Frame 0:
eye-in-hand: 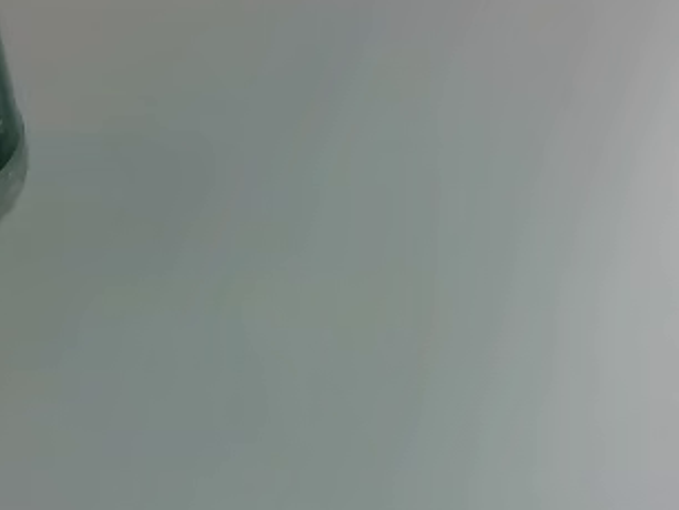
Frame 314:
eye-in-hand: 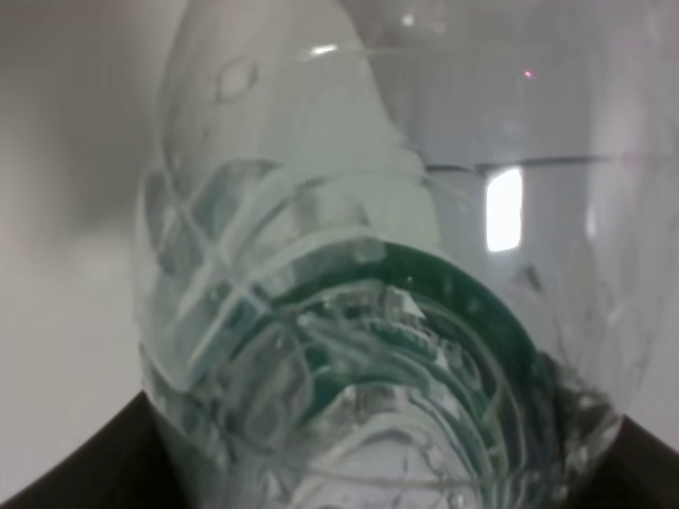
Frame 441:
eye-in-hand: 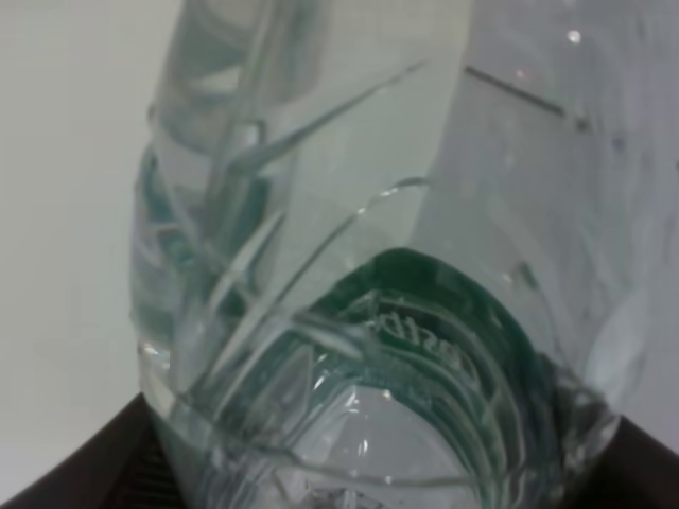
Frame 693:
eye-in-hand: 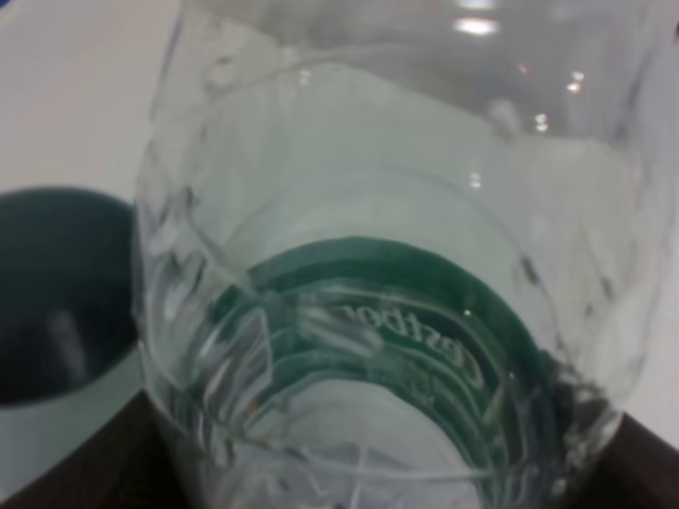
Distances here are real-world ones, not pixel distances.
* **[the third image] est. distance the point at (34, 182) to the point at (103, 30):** 2.4 inches
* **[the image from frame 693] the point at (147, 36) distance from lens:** 18.1 inches
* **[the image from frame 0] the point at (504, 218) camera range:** 17.6 inches
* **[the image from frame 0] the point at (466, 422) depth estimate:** 15.6 inches
